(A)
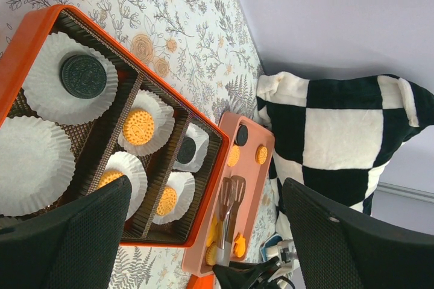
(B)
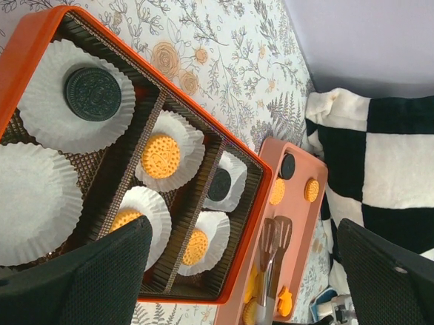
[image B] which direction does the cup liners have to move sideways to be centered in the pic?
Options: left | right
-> right
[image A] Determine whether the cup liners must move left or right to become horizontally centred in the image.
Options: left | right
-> right
